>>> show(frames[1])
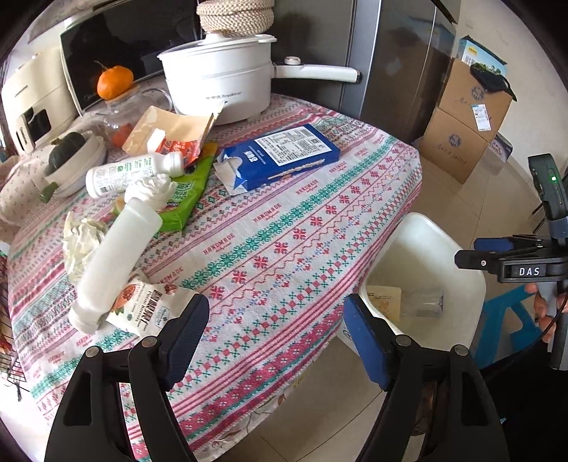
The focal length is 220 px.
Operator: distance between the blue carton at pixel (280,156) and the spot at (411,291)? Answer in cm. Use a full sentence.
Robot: The blue carton at pixel (280,156) and the spot at (411,291) are 39.6 centimetres apart.
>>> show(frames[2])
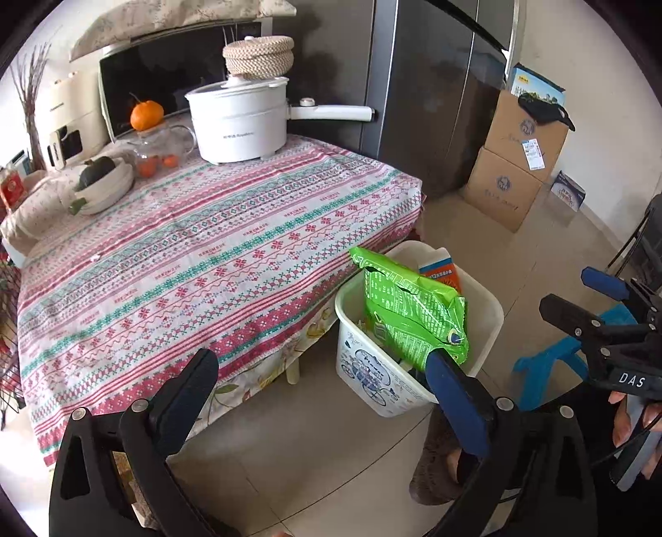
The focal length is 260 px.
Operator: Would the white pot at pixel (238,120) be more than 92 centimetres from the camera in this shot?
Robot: No.
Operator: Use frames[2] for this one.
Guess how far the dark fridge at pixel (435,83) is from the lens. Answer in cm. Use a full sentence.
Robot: Seen from the camera, the dark fridge at pixel (435,83) lies at a depth of 53.0 centimetres.
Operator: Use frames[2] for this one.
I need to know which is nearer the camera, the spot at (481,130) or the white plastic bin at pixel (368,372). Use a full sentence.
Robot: Looking at the spot at (481,130) and the white plastic bin at pixel (368,372), what sits nearer the lens is the white plastic bin at pixel (368,372).
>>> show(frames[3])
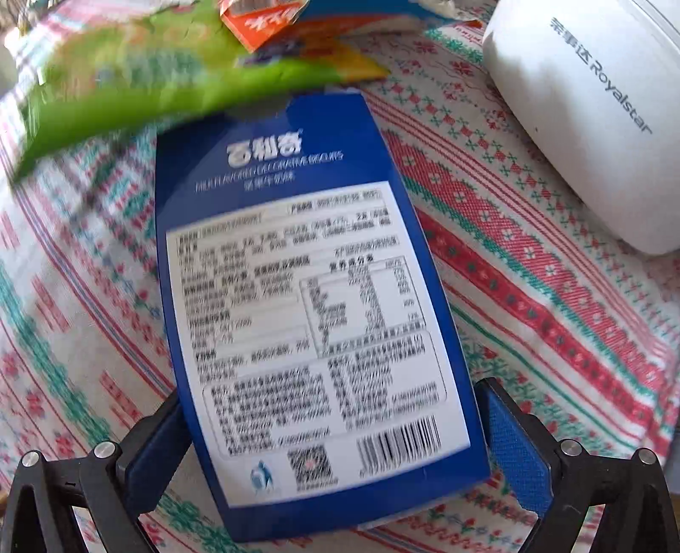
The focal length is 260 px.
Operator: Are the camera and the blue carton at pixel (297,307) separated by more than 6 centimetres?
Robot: Yes.
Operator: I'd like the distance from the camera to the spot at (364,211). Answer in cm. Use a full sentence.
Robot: Along the camera's viewing axis, the spot at (364,211) is 9.0 centimetres out.
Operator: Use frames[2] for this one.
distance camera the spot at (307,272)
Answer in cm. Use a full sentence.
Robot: The distance from the camera to the spot at (307,272) is 30.8 centimetres.
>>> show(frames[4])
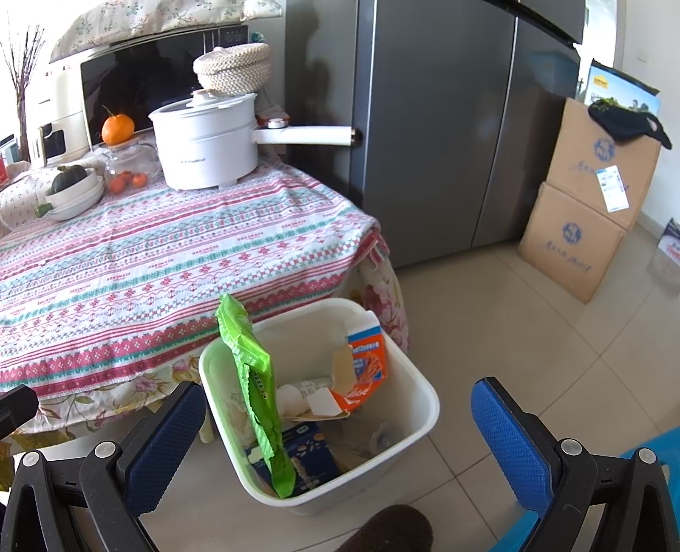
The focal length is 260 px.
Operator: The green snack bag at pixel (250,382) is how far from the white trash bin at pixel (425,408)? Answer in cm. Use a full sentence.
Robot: Between the white trash bin at pixel (425,408) and the green snack bag at pixel (250,382), the distance is 20.8 centimetres.
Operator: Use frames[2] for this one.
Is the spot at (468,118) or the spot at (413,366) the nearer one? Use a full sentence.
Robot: Of the spot at (468,118) and the spot at (413,366), the camera is closer to the spot at (413,366).
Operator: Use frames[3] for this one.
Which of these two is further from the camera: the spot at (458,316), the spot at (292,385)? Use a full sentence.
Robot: Of the two, the spot at (458,316) and the spot at (292,385), the farther is the spot at (458,316).
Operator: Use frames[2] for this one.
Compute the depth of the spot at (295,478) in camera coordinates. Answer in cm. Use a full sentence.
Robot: Looking through the camera, the spot at (295,478) is about 38.6 centimetres away.
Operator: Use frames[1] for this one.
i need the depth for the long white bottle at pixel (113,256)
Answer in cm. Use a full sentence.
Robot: The long white bottle at pixel (113,256) appears at a camera distance of 17.8 centimetres.
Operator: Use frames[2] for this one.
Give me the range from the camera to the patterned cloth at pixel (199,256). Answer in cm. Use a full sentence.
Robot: The estimated depth of the patterned cloth at pixel (199,256) from the camera is 31.9 centimetres.
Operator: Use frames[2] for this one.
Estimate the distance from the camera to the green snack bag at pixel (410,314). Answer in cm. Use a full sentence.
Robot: The distance between the lens and the green snack bag at pixel (410,314) is 28.9 centimetres.
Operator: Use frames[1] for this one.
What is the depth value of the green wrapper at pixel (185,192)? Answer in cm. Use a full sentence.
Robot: The distance from the camera to the green wrapper at pixel (185,192) is 28.1 centimetres.
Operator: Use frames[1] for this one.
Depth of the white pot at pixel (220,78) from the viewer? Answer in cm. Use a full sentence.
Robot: From where the picture was taken, the white pot at pixel (220,78) is about 28.7 centimetres away.
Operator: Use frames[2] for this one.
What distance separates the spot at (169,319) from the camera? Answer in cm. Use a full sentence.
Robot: Along the camera's viewing axis, the spot at (169,319) is 25.1 centimetres out.
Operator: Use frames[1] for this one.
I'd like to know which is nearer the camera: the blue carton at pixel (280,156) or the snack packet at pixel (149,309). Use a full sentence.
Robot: Depth-wise, of the blue carton at pixel (280,156) and the snack packet at pixel (149,309), the nearer is the snack packet.
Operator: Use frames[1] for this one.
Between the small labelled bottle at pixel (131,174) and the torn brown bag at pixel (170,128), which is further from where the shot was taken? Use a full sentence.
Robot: Given the torn brown bag at pixel (170,128) and the small labelled bottle at pixel (131,174), the farther one from the lens is the torn brown bag.
